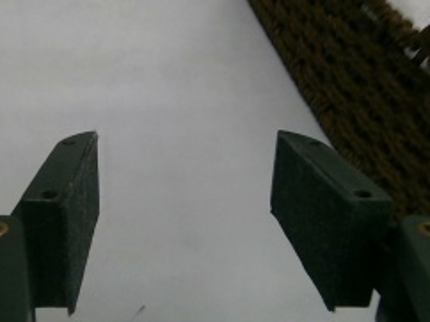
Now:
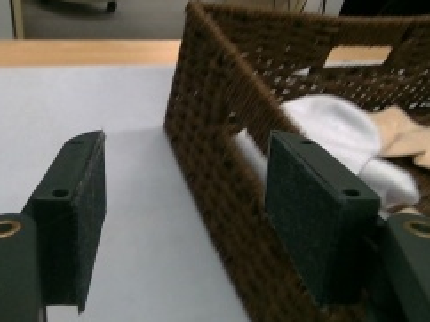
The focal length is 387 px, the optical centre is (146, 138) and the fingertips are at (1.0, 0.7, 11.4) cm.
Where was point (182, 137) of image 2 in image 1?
out of view
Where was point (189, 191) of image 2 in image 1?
[272, 46]
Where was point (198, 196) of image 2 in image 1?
[285, 49]
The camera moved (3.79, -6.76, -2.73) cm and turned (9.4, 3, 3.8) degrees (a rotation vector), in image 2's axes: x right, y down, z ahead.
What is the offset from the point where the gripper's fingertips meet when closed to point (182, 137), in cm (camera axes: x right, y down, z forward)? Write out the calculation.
In image 1: out of view, so can't triangulate
Depth by eye ≈ 32.7 cm
Right of the camera = (x - centre x) · depth / focal length = (182 - 146) · 32.7 / 387 = 3.0 cm
Down from the camera = (y - centre y) · depth / focal length = (137 - 138) · 32.7 / 387 = -0.1 cm
From the fingertips = (right, down, depth) - fingertips = (3.0, -0.1, 32.7) - (1.0, 0.7, 11.4) = (2.0, -0.8, 21.3) cm
Between the fingers? no
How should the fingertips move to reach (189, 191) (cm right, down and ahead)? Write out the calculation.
In image 1: (272, 46)
Lens distortion: small
Corrected for the turn = (272, 46) rotated by (-9.4, -3, -3.8) degrees = (243, 105)
Disparity in y = 105 - 191 = -86 px
Pixels from centre = 105 - 138 = -33 px
Depth = (focal length · move down - pixels from centre · move ahead) / disparity = (387 · (-6.76) - (-33) · (-2.73)) / (-86) = (-2616.12 - 90.09) / (-86) = -2706.21 / (-86) = 31.5 cm
Right of the camera = (x - centre x) · depth / focal length = (189 - 146) · 31.5 / 387 = 3.5 cm
Down from the camera = (y - centre y) · depth / focal length = (191 - 138) · 31.5 / 387 = 4.3 cm
From the fingertips = (right, down, depth) - fingertips = (3.5, 4.3, 31.5) - (1.0, 0.7, 11.4) = (2.5, 3.6, 20.1) cm
Between the fingers? no
